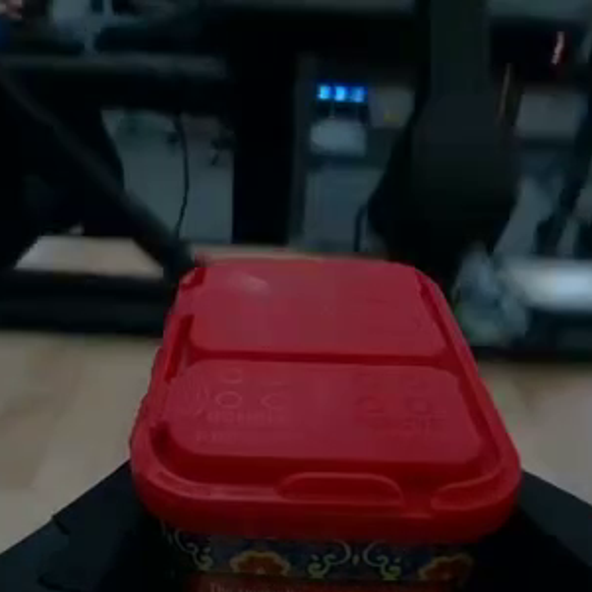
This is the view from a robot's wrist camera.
Input: The red lid at column 317, row 433: how wide, in inches?
Output: The real-world width of the red lid at column 317, row 433 is close to 1.7 inches.
